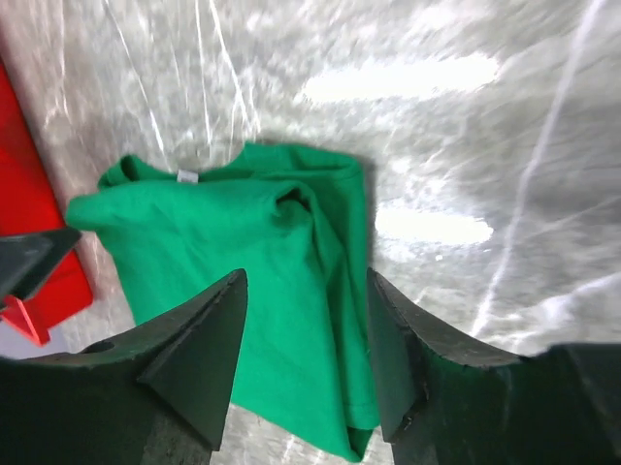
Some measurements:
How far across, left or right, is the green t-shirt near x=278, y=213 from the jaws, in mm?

15 millimetres left

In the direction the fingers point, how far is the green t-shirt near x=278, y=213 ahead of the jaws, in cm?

Around 4.5 centimetres

